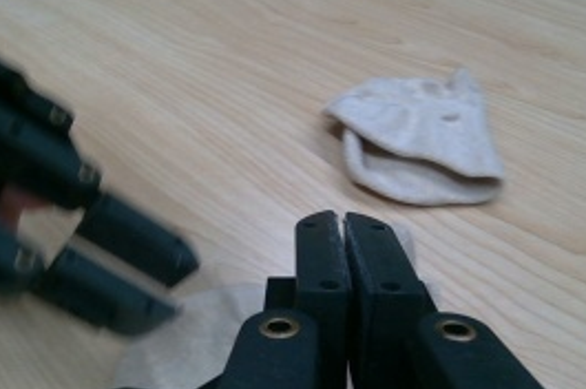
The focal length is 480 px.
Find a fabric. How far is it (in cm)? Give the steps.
Location: (419, 151)
Edges: (343, 149), (488, 134)
Span in the image = sqrt((488 - 343)^2 + (149 - 134)^2) = 146 px
True span ≈ 7.5 cm
Distance = focal length * true span / span in the image = 480 * 7.5 / 146 = 24.7 cm
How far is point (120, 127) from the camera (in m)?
0.28
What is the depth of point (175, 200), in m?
0.24
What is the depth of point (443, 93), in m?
0.27
